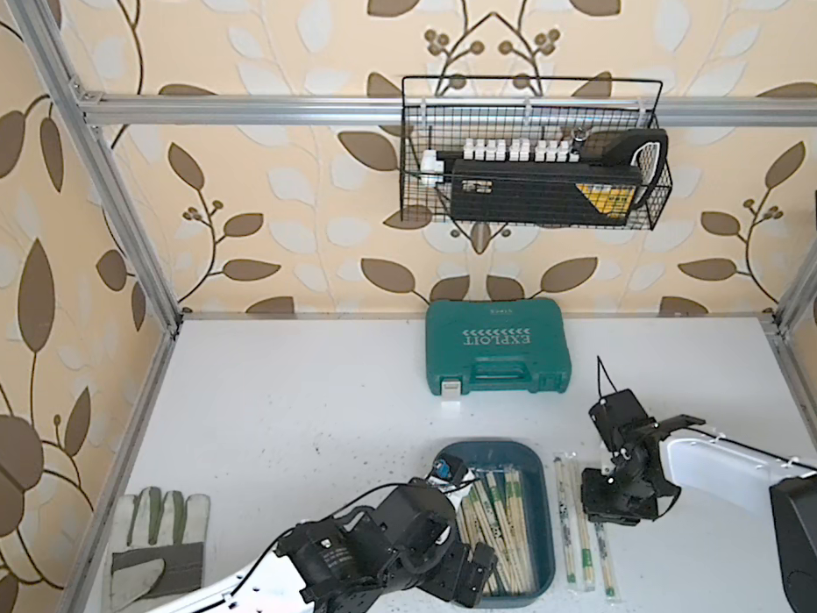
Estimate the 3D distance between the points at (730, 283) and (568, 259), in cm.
31.2
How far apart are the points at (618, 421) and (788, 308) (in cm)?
63.3
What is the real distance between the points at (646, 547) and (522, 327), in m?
0.424
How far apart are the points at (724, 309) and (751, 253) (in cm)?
12.9
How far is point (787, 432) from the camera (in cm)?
108.5
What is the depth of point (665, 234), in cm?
112.0
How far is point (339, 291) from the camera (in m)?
1.222
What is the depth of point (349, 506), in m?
0.624
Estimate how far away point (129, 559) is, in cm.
92.4
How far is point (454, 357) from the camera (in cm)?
111.9
